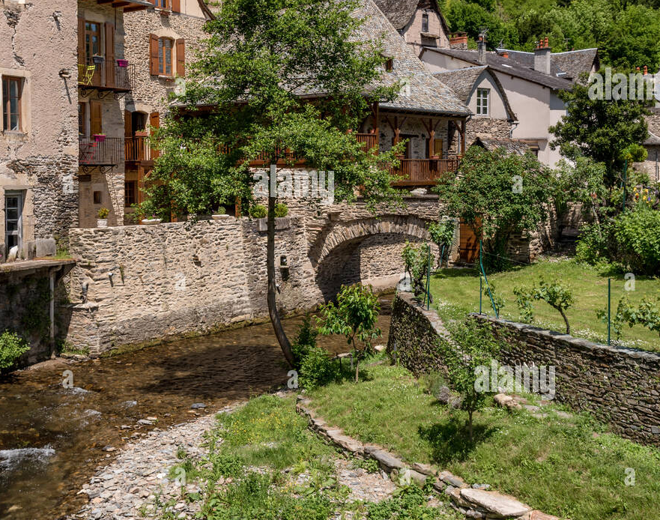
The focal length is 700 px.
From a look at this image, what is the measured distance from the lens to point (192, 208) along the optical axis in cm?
1897

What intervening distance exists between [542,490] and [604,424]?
251 cm

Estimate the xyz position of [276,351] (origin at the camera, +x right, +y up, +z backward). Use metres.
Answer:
(-1.80, -3.05, -23.73)

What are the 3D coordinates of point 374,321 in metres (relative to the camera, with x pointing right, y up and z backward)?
(1.14, -1.56, -18.23)

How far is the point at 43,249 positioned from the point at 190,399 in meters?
6.89

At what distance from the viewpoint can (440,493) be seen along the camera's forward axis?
1179cm

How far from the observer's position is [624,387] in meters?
12.6

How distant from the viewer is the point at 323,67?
1929 centimetres

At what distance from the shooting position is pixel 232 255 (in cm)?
2636

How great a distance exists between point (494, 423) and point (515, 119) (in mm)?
28606

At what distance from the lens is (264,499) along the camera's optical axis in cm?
1174

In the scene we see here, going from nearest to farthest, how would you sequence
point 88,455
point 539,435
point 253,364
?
point 539,435
point 88,455
point 253,364

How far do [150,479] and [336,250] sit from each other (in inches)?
669

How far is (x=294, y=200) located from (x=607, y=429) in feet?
57.9

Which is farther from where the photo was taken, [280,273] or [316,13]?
[280,273]

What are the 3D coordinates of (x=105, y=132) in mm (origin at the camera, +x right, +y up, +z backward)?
(-9098, 5134, -27722)

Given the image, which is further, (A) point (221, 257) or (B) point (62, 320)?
(A) point (221, 257)

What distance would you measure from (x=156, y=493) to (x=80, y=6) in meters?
19.8

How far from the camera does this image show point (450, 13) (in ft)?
235

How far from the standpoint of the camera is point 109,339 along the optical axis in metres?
22.2

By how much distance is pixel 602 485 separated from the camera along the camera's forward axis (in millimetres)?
10797

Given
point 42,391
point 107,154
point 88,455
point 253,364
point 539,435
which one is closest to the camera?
point 539,435

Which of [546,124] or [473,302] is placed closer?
[473,302]
